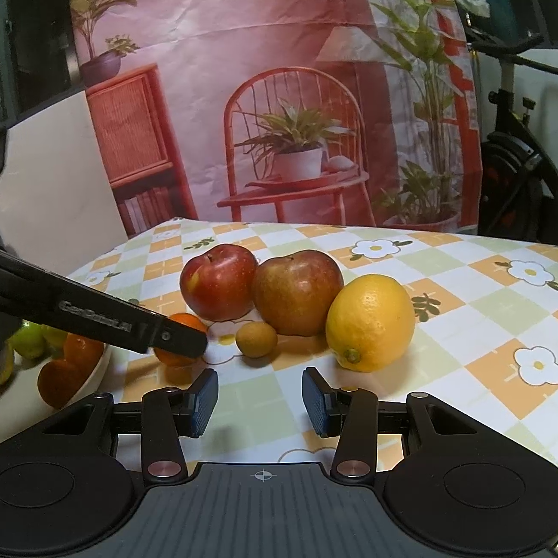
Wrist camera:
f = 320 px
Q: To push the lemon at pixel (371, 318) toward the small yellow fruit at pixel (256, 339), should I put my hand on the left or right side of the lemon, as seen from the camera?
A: right
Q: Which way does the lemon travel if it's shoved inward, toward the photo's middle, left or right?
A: left
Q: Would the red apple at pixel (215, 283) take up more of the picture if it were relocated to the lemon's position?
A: yes
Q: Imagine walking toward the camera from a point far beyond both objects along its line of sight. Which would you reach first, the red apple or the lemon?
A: the red apple
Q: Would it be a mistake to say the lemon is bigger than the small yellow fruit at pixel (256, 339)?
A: no
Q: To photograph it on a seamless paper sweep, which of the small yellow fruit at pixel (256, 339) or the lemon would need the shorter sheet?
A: the small yellow fruit
